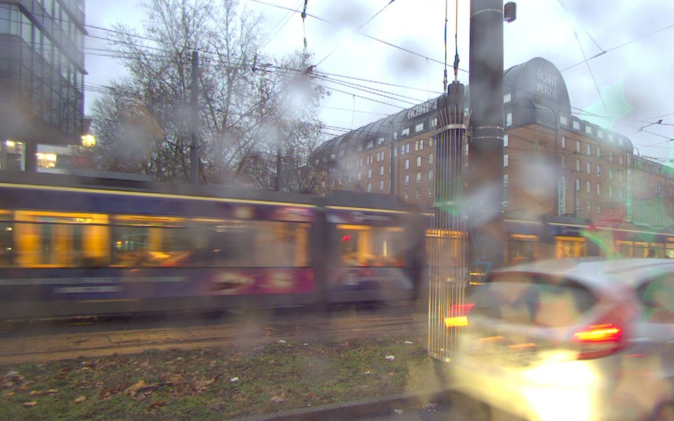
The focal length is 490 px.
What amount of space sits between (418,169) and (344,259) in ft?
28.0

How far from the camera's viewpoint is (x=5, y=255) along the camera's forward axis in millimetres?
10604

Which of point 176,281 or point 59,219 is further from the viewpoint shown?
point 176,281

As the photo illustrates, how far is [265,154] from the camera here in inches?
1627

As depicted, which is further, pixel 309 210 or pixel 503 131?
pixel 309 210

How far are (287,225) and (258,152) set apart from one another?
28302 mm

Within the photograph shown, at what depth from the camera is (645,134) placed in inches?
424

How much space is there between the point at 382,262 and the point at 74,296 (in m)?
8.26

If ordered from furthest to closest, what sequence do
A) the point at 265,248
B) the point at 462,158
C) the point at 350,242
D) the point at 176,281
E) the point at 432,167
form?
the point at 350,242
the point at 265,248
the point at 176,281
the point at 432,167
the point at 462,158

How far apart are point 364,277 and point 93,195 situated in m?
7.45

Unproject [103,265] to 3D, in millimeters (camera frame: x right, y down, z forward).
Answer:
(-5285, 1221, 11418)

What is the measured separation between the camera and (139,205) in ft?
39.0

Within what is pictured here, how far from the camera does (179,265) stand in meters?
12.2

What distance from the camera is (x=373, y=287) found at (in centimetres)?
1495

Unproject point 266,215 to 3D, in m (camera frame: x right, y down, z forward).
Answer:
(-1.90, 0.13, 13.48)

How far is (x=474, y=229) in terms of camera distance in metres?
6.15

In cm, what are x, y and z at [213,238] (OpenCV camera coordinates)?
(-312, 69, 1274)

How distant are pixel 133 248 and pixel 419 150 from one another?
817 centimetres

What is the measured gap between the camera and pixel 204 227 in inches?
496

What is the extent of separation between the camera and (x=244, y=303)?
1289 centimetres

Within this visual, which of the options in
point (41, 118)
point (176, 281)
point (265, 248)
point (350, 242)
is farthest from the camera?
point (41, 118)

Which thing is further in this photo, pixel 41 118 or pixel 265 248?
pixel 41 118

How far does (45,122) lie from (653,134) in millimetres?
37177
